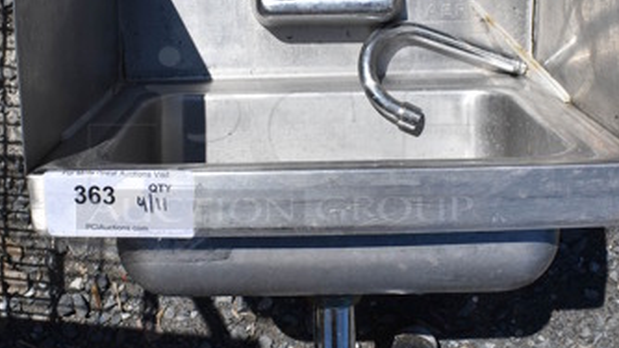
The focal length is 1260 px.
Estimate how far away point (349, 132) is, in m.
0.969
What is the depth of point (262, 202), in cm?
79.1
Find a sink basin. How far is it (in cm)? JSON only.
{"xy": [295, 106], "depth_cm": 96.0}
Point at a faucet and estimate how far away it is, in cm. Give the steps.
Position in the image: (419, 39)
Edges: (360, 80), (521, 62)
Size in pixels = √((521 − 360)² + (80 − 62)²) = 162 px
Actual size ≈ 12.2 cm
Depth = focal length × actual size ÷ size in pixels = 1260 × 12.2 ÷ 162 = 94.9 cm
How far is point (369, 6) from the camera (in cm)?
93.2
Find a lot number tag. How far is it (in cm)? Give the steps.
Position in the image: (119, 204)
Edges: (45, 202), (191, 204)
Size in pixels = √((191 − 45)² + (204 − 202)²) = 146 px
Actual size ≈ 9.2 cm
Depth = focal length × actual size ÷ size in pixels = 1260 × 9.2 ÷ 146 = 79.4 cm
